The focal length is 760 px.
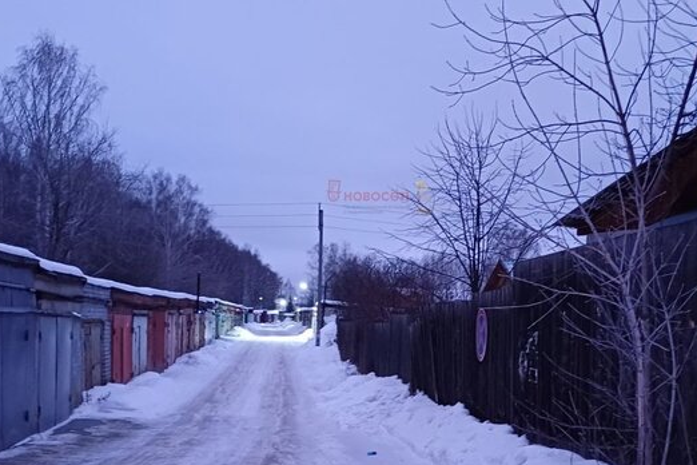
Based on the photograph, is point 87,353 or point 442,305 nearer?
point 442,305

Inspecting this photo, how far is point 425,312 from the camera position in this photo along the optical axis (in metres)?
15.8

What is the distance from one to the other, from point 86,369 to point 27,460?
7785mm

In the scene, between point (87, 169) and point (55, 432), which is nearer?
point (55, 432)

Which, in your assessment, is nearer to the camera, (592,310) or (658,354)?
(658,354)

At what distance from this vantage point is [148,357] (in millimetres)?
26540

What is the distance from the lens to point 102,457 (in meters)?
11.1

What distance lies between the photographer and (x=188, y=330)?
3849cm

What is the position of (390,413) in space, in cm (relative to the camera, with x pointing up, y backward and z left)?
(-382, -1565, -89)

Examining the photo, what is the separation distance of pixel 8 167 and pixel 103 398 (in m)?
22.8

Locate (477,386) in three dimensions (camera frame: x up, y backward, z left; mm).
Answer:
(-2446, -11794, -2039)

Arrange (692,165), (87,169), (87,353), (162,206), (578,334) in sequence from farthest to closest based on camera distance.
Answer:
1. (162,206)
2. (87,169)
3. (87,353)
4. (692,165)
5. (578,334)

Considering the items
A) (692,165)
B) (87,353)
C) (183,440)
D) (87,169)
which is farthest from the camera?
(87,169)

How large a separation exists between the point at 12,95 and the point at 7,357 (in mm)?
21363

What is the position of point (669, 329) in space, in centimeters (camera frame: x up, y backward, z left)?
(-66, -509, -218)

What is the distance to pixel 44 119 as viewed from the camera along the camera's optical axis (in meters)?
29.7

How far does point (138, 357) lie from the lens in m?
24.7

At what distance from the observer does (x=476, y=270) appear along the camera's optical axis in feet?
47.2

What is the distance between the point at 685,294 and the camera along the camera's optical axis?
6088 millimetres

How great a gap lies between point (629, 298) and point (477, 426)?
6482 mm

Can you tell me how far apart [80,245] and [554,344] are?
97.7 feet

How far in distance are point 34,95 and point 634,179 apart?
2914 cm

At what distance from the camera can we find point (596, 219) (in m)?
9.34
